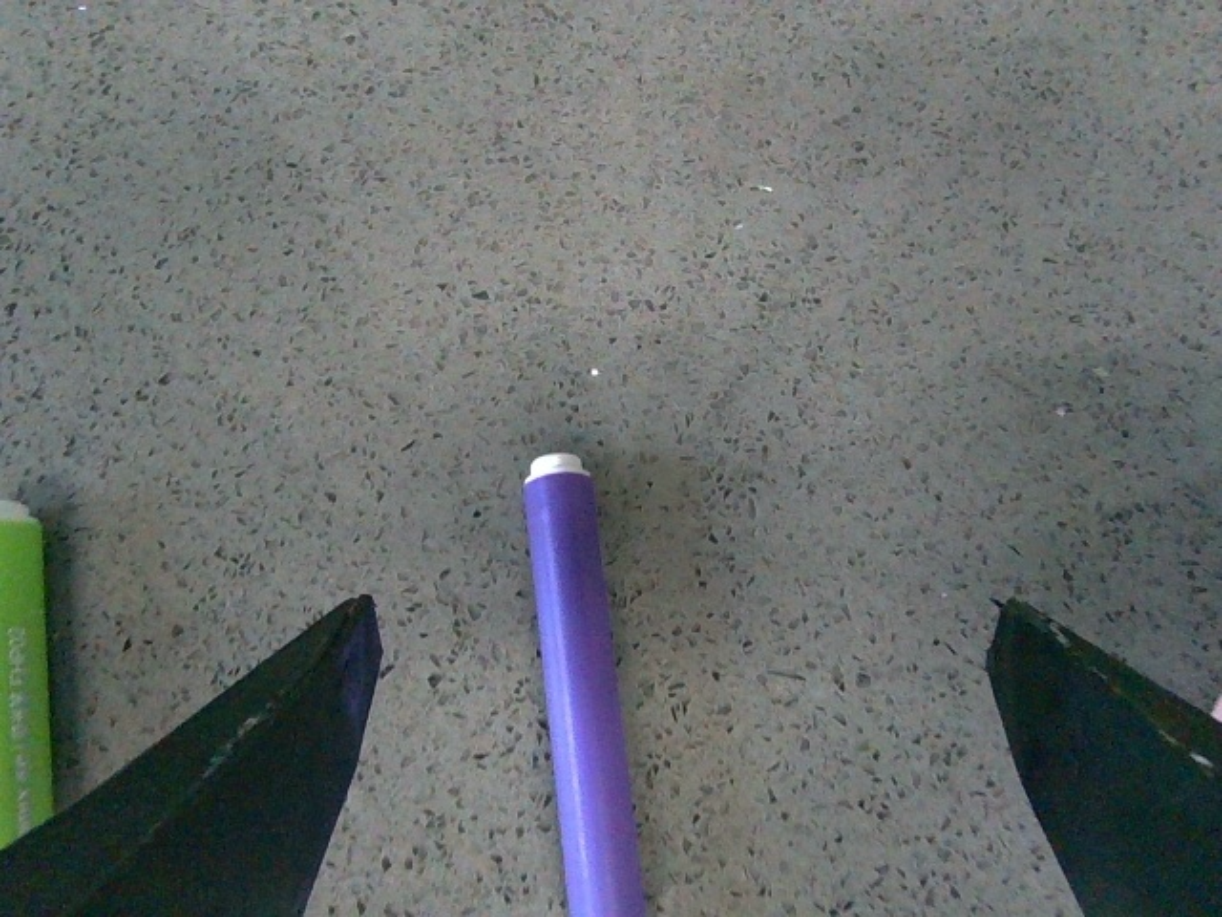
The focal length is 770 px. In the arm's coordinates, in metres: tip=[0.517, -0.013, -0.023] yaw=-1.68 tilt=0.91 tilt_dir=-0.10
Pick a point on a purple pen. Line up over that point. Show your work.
Purple pen: at (604, 887)
Where the gripper would land: (650, 688)
Error right in the picture ≈ -0.009 m
Error up in the picture ≈ -0.037 m
Picture right, in the arm's axes = (cos(yaw), sin(yaw)) = (cos(-1.68), sin(-1.68)) = (-0.109, -0.994)
Picture up, in the arm's axes = (-sin(yaw), cos(yaw)) = (0.994, -0.109)
Move = error right × picture right + error up × picture up = -0.009 × (-0.109, -0.994) + (-0.037) × (0.994, -0.109) = (-0.036, 0.013) m
Target = tip + move = (0.517, -0.013) + (-0.036, 0.013) = (0.481, 0.000) m
Length of the move = √((-0.036)² + 0.013²) = 0.038 m
Already lined up (within 0.02 m)? 0.038 ≥ 0.02, so no
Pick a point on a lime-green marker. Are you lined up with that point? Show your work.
Lime-green marker: at (23, 612)
Where the gripper would land: (650, 688)
Error right in the picture ≈ -0.132 m
Error up in the picture ≈ 0.012 m
Picture right, in the arm's axes = (cos(yaw), sin(yaw)) = (cos(-1.68), sin(-1.68)) = (-0.109, -0.994)
Picture up, in the arm's axes = (-sin(yaw), cos(yaw)) = (0.994, -0.109)
Move = error right × picture right + error up × picture up = -0.132 × (-0.109, -0.994) + 0.012 × (0.994, -0.109) = (0.026, 0.130) m
Target = tip + move = (0.517, -0.013) + (0.026, 0.130) = (0.543, 0.117) m
Length of the move = √(0.026² + 0.130²) = 0.133 m
Lined up (within 0.02 m)? 0.133 ≥ 0.02, so no
